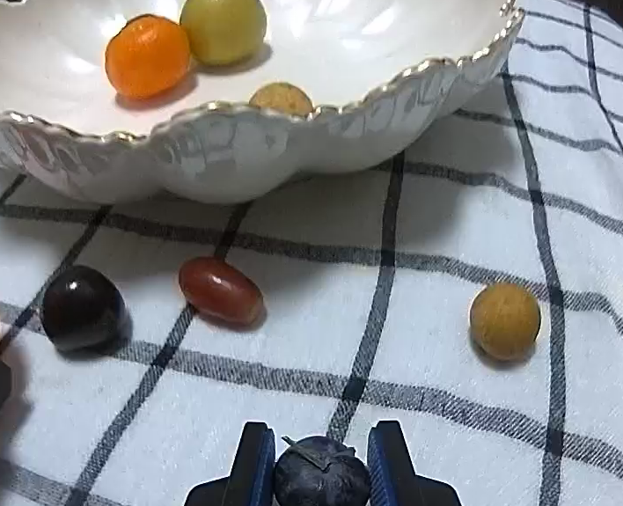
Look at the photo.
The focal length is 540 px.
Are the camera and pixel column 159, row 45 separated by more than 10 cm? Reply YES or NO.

YES

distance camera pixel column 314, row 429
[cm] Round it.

about 14 cm

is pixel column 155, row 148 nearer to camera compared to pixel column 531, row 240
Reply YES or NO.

YES

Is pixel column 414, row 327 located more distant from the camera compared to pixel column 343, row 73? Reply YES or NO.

NO

